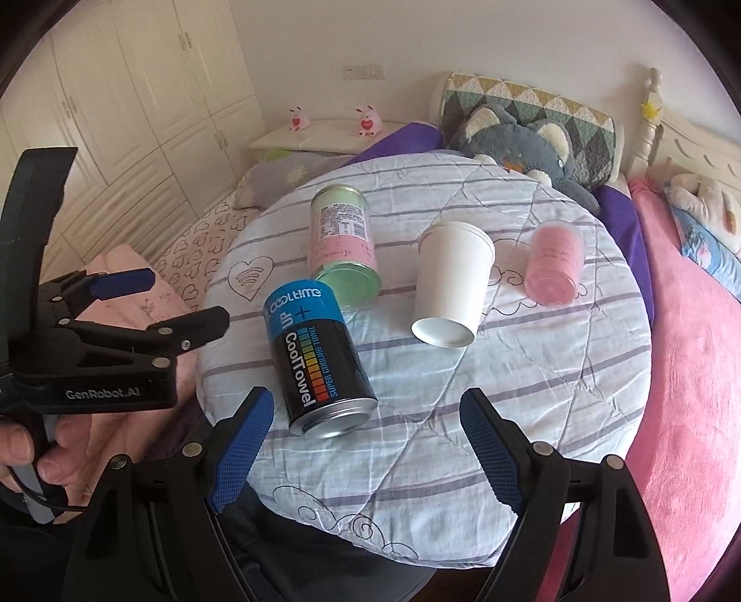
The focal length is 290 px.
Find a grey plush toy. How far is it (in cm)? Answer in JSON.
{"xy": [536, 149], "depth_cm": 65.7}
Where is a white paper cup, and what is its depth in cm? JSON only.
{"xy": [456, 251], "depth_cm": 22.3}
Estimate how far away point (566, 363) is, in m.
0.209
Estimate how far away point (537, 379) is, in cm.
20.7
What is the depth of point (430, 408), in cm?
21.0
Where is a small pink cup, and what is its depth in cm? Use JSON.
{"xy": [556, 247], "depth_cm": 21.9}
